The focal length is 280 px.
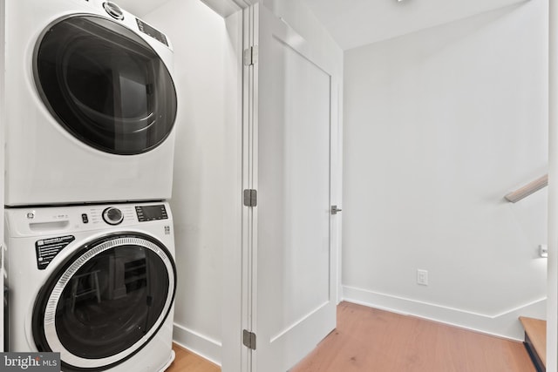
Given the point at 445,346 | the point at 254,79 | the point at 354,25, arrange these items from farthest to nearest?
the point at 354,25, the point at 445,346, the point at 254,79

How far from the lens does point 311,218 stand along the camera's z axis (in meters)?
1.88

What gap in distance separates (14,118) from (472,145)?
8.79 feet

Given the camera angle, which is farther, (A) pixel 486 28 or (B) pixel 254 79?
(A) pixel 486 28

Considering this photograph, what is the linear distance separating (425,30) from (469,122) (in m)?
0.85

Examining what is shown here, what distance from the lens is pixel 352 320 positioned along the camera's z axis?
2.30 m

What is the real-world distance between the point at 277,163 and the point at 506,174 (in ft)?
5.54

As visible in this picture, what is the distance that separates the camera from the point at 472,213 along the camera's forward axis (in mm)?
2145

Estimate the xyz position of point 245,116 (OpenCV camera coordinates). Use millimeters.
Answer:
(-168, -350, 1424)

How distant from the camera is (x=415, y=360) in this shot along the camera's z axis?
177cm

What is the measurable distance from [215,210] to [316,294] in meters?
0.88

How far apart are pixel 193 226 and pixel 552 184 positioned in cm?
176

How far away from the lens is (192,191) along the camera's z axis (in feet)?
6.14

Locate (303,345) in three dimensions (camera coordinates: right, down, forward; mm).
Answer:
(155, 995, 1770)

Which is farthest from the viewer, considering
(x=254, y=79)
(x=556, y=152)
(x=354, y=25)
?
(x=354, y=25)

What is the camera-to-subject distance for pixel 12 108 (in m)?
1.06

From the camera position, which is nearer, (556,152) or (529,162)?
(556,152)

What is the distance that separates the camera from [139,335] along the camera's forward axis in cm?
142

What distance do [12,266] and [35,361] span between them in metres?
0.36

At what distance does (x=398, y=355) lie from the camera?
6.00 ft

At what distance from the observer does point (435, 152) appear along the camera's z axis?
2.29m

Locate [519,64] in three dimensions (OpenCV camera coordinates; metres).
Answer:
(1.68, -0.85, 1.99)

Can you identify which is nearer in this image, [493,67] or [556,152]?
[556,152]
